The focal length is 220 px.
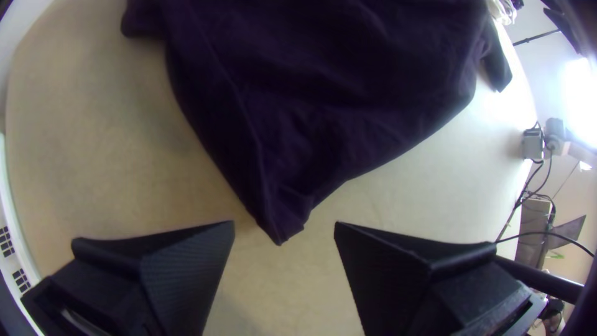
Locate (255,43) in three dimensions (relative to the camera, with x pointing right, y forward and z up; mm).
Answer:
(-22, 143, 100)

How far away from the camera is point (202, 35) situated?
0.14 meters

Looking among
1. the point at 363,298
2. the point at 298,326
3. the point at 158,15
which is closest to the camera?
the point at 363,298

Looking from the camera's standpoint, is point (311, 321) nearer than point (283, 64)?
No

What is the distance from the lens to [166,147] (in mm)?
149

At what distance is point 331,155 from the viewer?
0.16m

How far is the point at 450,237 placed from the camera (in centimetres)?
20.2

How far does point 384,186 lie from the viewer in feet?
0.59

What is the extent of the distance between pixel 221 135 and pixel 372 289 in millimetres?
129

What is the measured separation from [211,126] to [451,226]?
287 millimetres

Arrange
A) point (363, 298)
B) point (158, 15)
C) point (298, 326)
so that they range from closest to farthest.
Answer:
point (363, 298) → point (158, 15) → point (298, 326)

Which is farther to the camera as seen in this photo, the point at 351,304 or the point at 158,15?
the point at 351,304

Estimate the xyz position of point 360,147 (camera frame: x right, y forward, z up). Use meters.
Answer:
(0.062, 0.163, 0.020)

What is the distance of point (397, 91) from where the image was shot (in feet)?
0.54

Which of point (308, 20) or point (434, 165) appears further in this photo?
point (434, 165)

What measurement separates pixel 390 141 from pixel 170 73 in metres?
0.20

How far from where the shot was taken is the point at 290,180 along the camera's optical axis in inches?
5.97

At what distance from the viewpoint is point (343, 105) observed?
0.535 feet

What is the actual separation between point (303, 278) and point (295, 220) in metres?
0.06

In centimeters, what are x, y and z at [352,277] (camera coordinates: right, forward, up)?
(3.1, 8.5, -4.7)

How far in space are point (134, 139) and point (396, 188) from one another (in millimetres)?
235

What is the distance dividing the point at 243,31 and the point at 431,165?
22.1 cm

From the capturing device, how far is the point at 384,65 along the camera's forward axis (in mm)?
162
